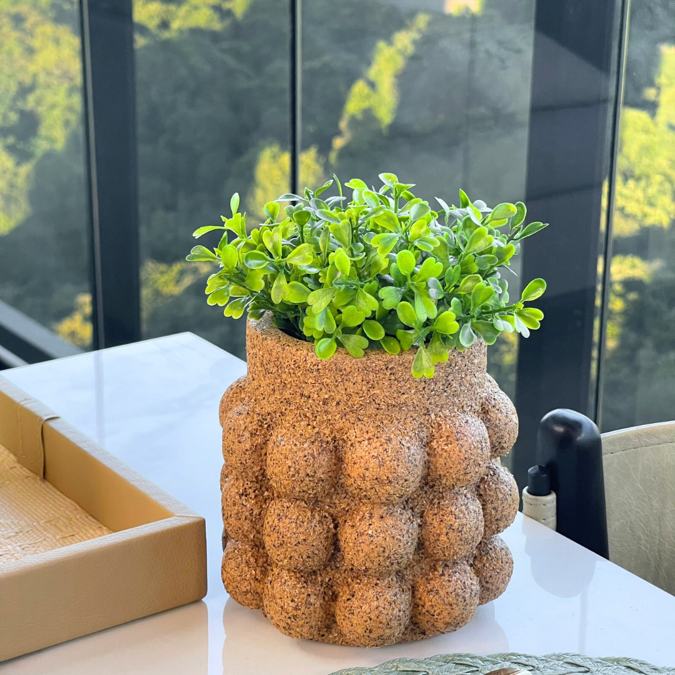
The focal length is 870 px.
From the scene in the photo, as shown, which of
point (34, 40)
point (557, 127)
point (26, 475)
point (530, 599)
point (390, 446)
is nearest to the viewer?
point (390, 446)

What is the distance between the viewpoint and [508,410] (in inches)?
26.1

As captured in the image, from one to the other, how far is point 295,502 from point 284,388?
3.2 inches

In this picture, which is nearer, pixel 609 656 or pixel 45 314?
pixel 609 656

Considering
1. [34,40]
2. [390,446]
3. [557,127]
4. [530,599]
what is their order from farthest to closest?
[34,40] → [557,127] → [530,599] → [390,446]

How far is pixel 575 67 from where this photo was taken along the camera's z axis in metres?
1.55

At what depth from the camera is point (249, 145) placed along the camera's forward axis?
2473 mm

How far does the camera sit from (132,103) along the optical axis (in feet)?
7.77

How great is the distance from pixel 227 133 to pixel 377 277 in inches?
76.2

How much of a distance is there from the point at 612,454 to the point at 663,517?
95 mm

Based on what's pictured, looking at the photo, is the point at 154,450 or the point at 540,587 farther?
the point at 154,450

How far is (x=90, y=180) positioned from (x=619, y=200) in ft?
4.71

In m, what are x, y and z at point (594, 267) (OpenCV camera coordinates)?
(0.48, -0.13, 1.63)

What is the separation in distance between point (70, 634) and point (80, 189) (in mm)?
1871

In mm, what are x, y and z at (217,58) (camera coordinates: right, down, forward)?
(-331, -772, 2402)

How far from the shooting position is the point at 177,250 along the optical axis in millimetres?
2488

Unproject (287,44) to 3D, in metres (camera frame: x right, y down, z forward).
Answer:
(-0.14, -0.81, 2.41)

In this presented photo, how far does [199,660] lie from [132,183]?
1951 mm

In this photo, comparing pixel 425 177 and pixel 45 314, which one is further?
pixel 45 314

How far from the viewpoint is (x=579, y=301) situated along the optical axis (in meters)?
1.67

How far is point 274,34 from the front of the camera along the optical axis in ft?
7.91

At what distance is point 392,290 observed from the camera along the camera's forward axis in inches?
22.4

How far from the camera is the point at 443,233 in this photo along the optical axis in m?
0.62
